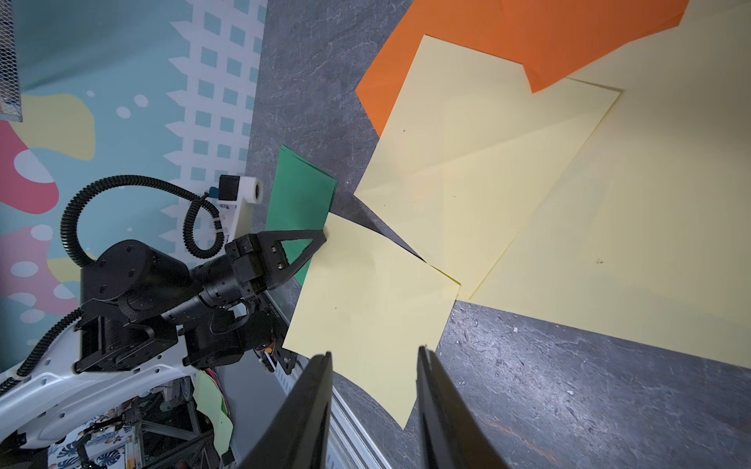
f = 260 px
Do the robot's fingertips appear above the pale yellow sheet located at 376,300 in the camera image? no
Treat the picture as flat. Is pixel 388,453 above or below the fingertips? below
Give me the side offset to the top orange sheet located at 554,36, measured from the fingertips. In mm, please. right: 145mm
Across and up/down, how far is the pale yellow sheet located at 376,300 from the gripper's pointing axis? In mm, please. right: 7mm; down: 146mm
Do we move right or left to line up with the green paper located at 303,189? left
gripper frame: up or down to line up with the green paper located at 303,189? down
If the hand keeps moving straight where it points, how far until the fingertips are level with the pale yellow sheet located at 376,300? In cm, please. 20.7cm
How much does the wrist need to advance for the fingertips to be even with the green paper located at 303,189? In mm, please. 376mm
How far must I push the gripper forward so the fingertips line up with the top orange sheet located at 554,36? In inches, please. 7.4in
